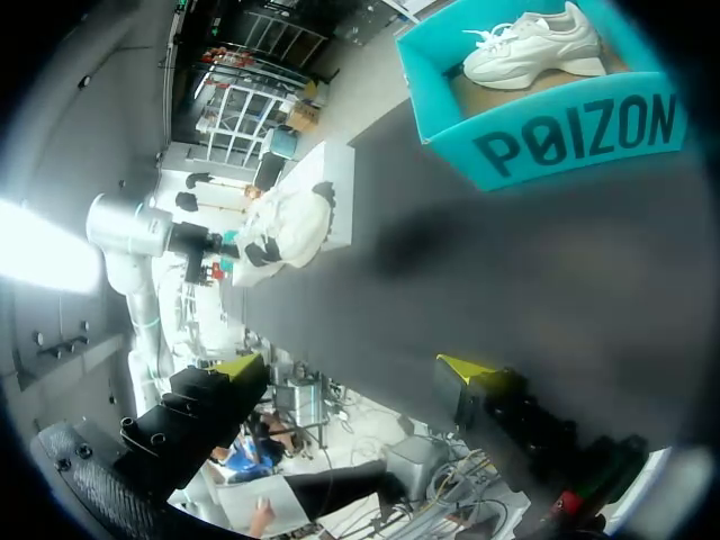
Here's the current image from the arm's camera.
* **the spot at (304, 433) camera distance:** 2.3 metres.
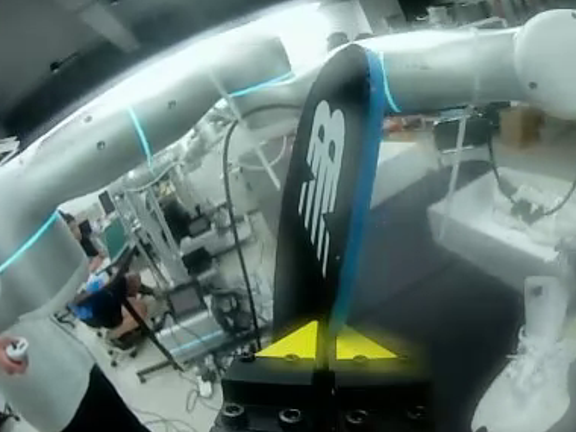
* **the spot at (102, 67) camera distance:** 4.0 metres.
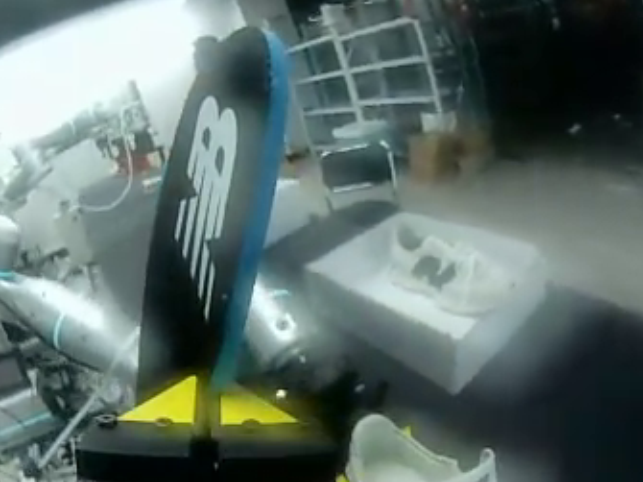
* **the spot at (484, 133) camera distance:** 3.4 metres.
